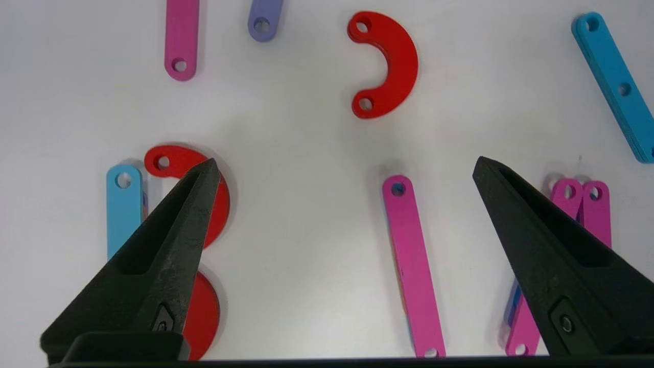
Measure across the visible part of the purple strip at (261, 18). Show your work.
True size ≈ 1.9 cm
Endpoints: (249, 16), (278, 22)
Size in pixels = √((278 - 249)² + (22 - 16)²) = 30 px
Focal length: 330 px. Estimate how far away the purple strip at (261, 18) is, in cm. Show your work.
Depth = focal length × true size / size in pixels = 330 × 1.9 / 30 = 20.9 cm
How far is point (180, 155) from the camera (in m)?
0.20
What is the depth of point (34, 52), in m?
0.20
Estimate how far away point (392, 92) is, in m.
0.21
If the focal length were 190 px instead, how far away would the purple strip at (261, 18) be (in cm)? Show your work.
Depth = focal length × true size / size in pixels = 190 × 1.9 / 30 = 12.0 cm
